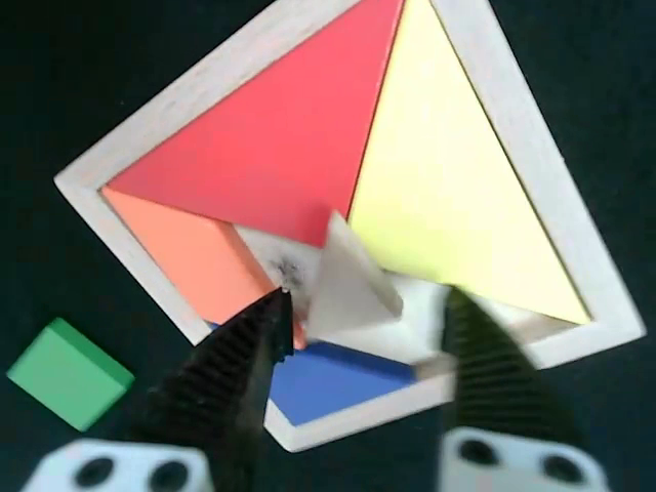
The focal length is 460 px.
Would you say the surface at (x=155, y=159) or the surface at (x=182, y=425) is farther from the camera?
a. the surface at (x=155, y=159) b. the surface at (x=182, y=425)
-> a. the surface at (x=155, y=159)
What's the depth to the surface at (x=87, y=362)?
a. 16.5cm b. 28.8cm
-> a. 16.5cm
What's the depth to the surface at (x=190, y=460)?
a. 14.6cm b. 7.4cm
-> b. 7.4cm
What's the distance from my viewpoint to the surface at (x=104, y=185)?
a. 13.5cm b. 42.3cm c. 23.9cm d. 74.7cm
-> a. 13.5cm
